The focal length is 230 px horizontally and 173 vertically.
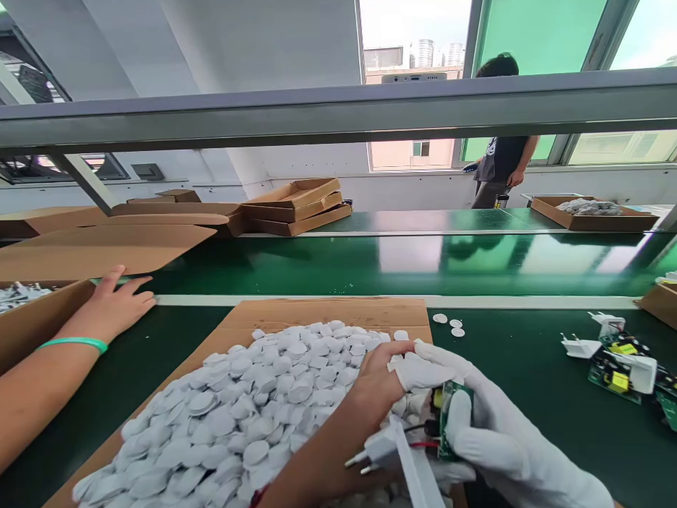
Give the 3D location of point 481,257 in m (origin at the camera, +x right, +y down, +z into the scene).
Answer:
(1.755, 0.068, 2.494)

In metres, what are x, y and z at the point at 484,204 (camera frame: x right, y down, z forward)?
(1.100, -0.499, 1.520)

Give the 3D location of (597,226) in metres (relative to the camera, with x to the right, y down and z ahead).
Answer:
(1.739, -0.241, 1.205)

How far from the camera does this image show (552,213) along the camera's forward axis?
778 millimetres

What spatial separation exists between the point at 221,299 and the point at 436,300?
47.1cm

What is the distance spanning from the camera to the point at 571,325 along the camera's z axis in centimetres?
32.1

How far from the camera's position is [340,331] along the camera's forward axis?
361 mm

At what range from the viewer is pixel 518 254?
9.044 ft

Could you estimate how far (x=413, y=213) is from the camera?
1.23m

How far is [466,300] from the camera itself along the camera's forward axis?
41.2cm

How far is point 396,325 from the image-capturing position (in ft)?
1.30

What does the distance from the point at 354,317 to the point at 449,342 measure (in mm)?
175

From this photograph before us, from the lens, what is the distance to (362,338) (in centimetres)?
33.4

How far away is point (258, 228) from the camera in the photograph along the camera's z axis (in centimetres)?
109.8

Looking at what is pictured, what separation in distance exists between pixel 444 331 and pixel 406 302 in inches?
3.77
